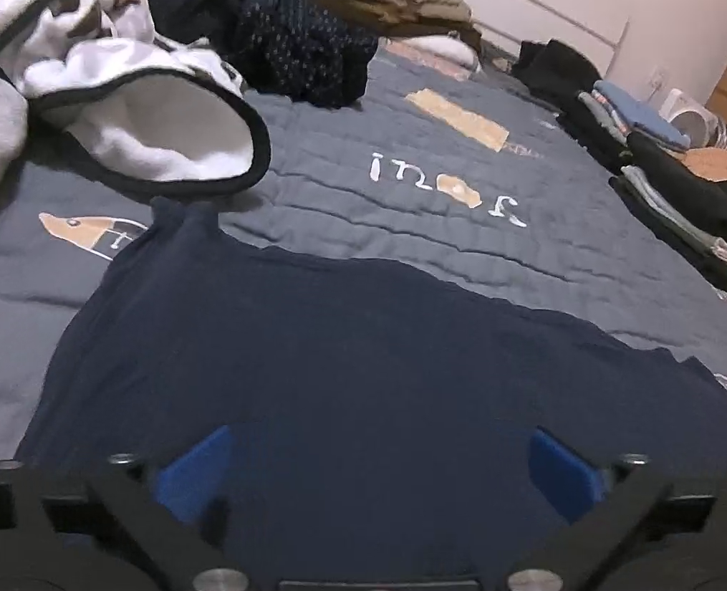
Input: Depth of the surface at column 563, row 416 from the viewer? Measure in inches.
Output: Roughly 12.1 inches.
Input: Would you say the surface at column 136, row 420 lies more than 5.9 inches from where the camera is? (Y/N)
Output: Y.
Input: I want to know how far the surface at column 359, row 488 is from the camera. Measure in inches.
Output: Roughly 8.5 inches.
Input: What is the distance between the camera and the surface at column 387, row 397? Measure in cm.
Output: Roughly 26.7 centimeters.
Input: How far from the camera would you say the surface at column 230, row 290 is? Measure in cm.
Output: Roughly 27.1 centimeters.
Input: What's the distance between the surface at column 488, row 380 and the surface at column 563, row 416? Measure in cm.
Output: Roughly 5.4 centimeters.
